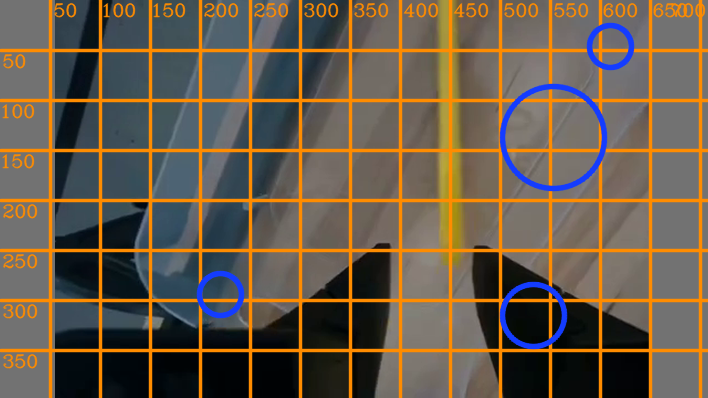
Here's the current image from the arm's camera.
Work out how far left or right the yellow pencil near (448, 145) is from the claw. Right: 0.4 in.
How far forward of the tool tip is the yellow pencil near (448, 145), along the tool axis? 3.3 in.
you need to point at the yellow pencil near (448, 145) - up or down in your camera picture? Up.
